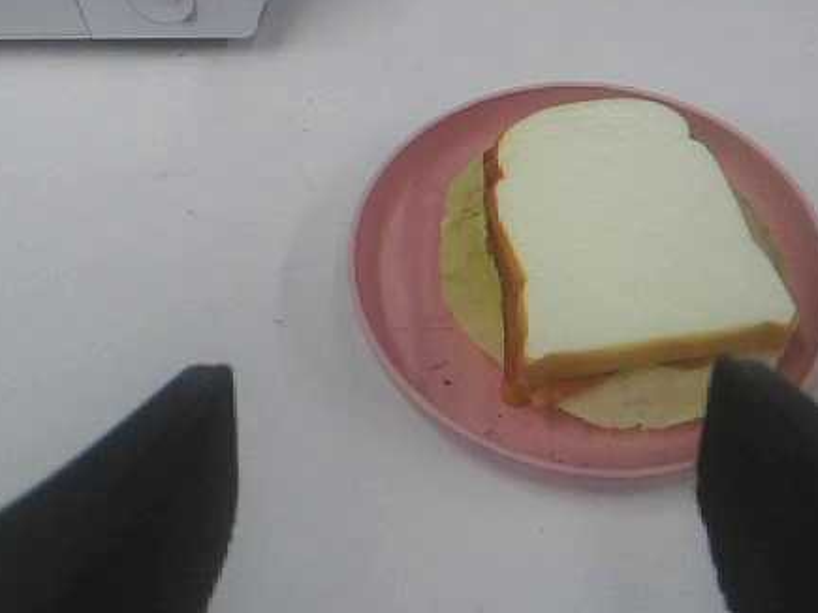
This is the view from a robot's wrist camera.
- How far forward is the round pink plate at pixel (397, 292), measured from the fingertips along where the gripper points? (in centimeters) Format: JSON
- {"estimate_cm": 26.9}
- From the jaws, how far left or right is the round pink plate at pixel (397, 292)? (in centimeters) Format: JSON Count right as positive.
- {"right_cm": -2.5}
